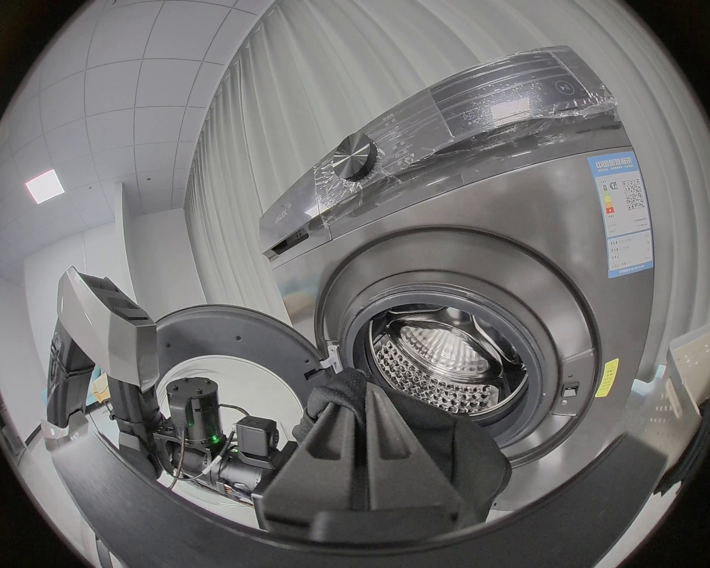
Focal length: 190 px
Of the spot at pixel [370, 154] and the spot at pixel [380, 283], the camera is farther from the spot at pixel [380, 283].
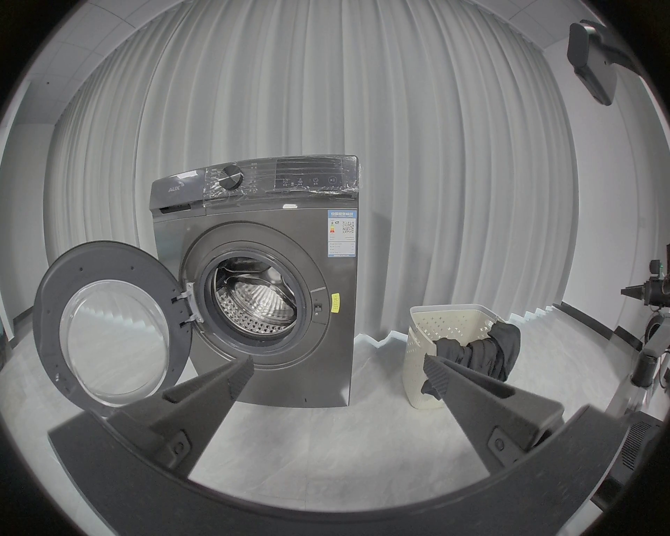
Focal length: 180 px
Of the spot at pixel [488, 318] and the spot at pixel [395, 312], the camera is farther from the spot at pixel [395, 312].
